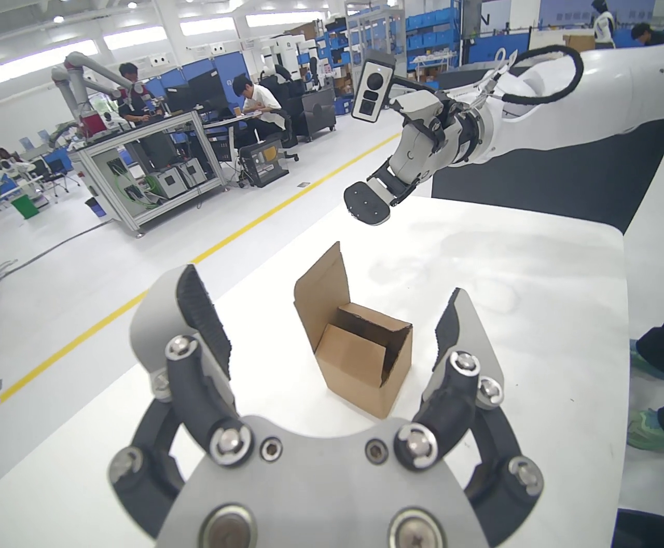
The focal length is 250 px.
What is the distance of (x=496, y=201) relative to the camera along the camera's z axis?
3.333 ft

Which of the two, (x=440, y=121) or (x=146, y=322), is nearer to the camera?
(x=146, y=322)

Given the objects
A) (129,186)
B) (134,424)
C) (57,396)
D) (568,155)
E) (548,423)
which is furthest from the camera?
(129,186)

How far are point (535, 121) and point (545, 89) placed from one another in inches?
1.55

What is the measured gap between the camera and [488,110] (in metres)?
0.267

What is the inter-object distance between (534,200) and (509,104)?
89.3cm

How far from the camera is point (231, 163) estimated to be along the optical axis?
316.7cm

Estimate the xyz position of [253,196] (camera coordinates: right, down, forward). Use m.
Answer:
(-0.790, -0.903, 2.766)

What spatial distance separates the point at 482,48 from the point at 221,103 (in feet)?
20.955

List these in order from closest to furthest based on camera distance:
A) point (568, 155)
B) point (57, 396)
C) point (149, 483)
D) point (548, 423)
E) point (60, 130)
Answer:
point (149, 483) → point (548, 423) → point (568, 155) → point (57, 396) → point (60, 130)

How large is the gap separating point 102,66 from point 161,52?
4.431m

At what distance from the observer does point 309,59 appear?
4045 mm

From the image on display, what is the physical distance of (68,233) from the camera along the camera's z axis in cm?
328.6

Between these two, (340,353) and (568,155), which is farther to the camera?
(568,155)

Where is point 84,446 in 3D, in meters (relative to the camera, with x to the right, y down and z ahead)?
(-0.339, 0.238, 0.317)

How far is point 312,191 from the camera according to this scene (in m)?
2.564

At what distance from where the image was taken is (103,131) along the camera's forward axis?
225.4 centimetres

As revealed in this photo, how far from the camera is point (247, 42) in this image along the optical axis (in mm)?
5412

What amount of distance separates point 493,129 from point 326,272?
25.8 cm

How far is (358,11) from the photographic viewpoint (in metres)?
4.788

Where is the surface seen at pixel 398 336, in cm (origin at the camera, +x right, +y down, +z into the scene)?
(7.9, 6.2, 26.1)

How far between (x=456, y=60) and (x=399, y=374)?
7613mm
